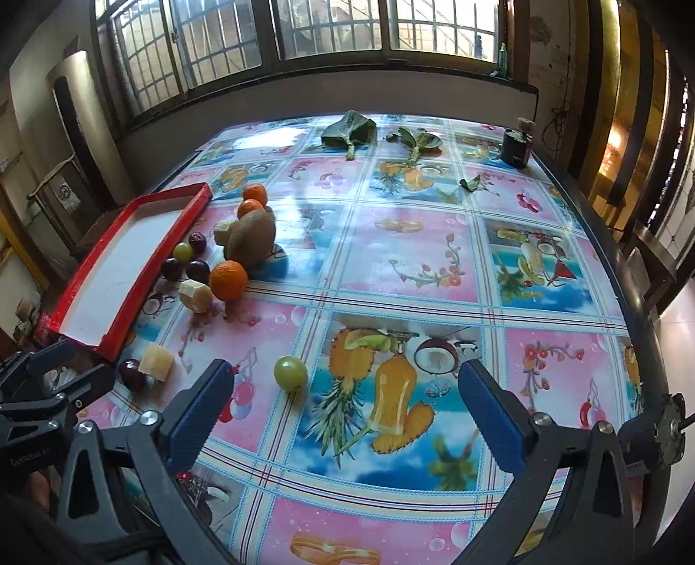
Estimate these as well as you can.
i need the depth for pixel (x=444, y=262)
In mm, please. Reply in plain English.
The camera sees pixel (x=444, y=262) at a depth of 235 mm.
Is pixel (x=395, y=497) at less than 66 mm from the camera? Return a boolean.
False
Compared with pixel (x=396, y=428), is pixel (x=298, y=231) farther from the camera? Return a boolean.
True
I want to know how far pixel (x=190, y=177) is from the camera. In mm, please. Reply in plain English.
The camera is separated from pixel (x=190, y=177) by 451 mm.
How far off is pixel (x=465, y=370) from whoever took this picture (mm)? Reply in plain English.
The depth of pixel (x=465, y=370) is 97 mm.
